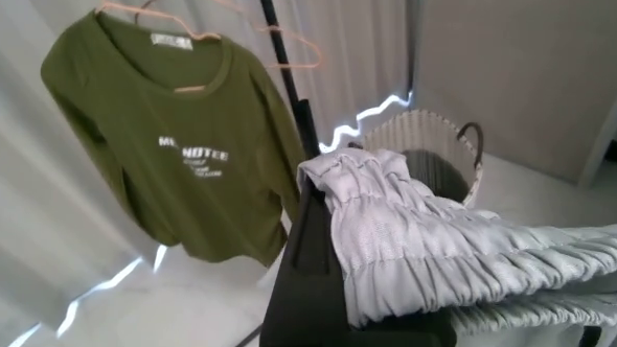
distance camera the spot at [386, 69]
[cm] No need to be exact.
About 187 cm

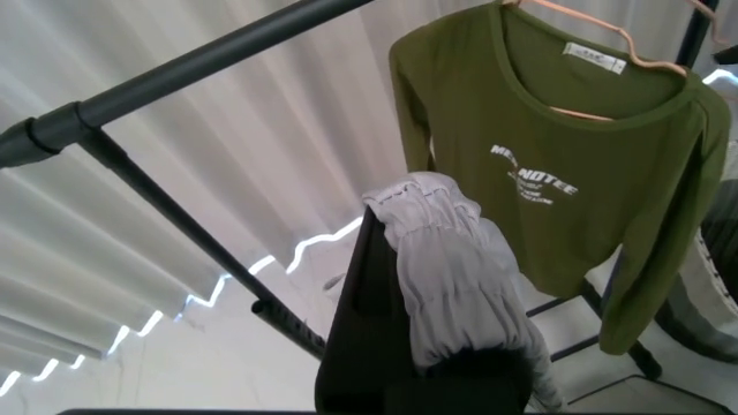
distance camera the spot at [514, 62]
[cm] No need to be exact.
About 41 cm

